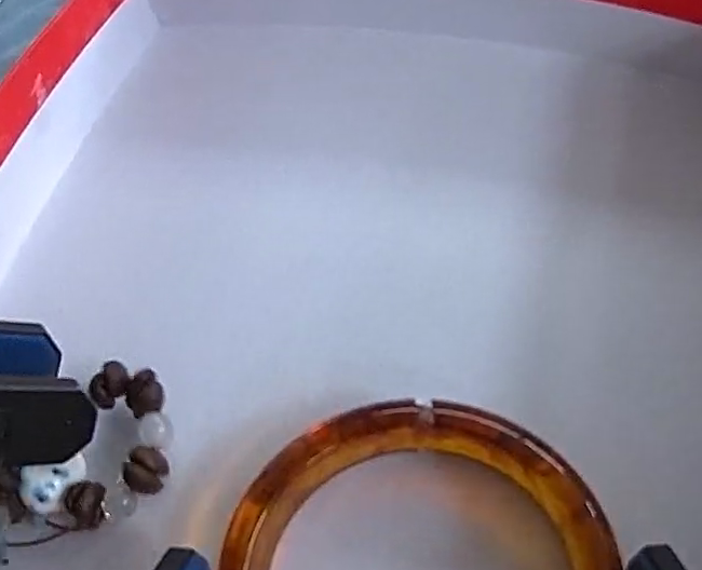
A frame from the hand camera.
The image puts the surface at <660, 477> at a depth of twelve centimetres.
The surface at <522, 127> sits eighteen centimetres from the camera.
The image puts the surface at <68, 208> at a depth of eighteen centimetres.
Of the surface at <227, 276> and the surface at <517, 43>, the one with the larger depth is the surface at <517, 43>.
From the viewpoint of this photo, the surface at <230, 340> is fifteen centimetres away.
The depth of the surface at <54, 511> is thirteen centimetres.
